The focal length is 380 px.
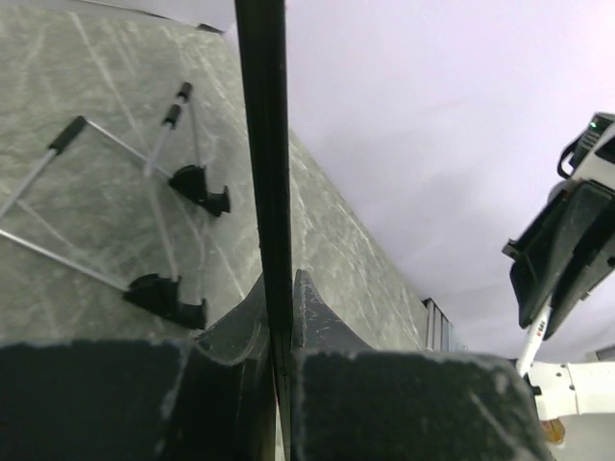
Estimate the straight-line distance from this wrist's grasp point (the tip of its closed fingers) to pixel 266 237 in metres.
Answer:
0.085

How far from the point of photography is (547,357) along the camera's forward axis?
2.697ft

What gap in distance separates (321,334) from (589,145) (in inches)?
15.11

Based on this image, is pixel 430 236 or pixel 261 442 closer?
pixel 261 442

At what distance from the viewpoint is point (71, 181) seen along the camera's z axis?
32.2cm

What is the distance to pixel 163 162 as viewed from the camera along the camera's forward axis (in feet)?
1.377

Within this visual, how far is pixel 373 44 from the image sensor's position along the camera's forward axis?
67.8 cm

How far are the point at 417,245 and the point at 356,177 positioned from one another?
19.6 centimetres

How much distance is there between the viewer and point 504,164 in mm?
691

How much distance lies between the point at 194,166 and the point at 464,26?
20.66 inches

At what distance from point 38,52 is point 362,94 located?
51.9 cm

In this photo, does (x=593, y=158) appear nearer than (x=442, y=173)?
Yes

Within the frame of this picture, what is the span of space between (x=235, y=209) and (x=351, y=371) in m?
0.456

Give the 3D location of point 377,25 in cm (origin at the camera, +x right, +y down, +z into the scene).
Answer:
(12.6, -37.0, 66.4)

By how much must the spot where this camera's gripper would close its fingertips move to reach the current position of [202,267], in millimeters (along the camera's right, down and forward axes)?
(-101, 18, 236)

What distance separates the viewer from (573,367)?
1.646ft

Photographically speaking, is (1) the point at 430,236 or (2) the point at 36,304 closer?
(2) the point at 36,304

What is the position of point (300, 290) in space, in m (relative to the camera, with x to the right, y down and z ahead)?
(-0.002, 0.018, 0.115)

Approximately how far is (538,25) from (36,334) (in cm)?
76.6

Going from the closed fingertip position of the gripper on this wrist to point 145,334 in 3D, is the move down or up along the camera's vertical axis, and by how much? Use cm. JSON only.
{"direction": "down", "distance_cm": 6.5}

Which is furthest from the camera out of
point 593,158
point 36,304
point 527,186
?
point 527,186

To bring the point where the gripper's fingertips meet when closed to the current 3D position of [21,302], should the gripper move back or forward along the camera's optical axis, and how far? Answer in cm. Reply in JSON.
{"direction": "forward", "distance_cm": 10.0}

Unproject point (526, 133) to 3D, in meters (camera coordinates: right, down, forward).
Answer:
(0.390, -0.176, 0.661)

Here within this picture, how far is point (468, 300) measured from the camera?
82.0 cm

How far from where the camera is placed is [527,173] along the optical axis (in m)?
0.685

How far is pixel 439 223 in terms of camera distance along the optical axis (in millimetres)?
771

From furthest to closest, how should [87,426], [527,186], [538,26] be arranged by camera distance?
[527,186]
[538,26]
[87,426]
